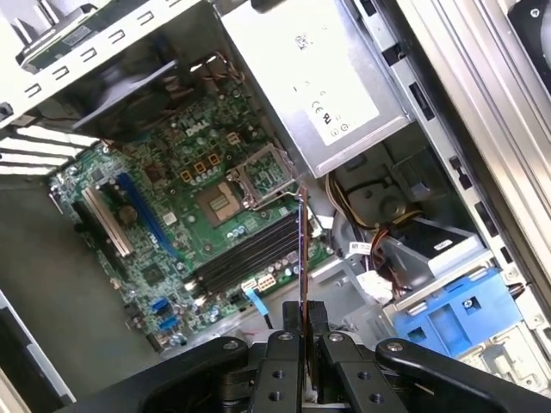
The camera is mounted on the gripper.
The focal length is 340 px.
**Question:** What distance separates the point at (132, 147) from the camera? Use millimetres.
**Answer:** Approx. 382 mm

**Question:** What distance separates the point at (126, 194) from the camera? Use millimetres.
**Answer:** Approx. 384 mm

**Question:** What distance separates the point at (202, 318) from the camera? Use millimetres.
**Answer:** Approx. 400 mm

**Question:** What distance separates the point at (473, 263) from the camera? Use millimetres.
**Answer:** Approx. 237 mm

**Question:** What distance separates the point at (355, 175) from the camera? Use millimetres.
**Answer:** Approx. 390 mm

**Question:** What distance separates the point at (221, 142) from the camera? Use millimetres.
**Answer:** Approx. 380 mm

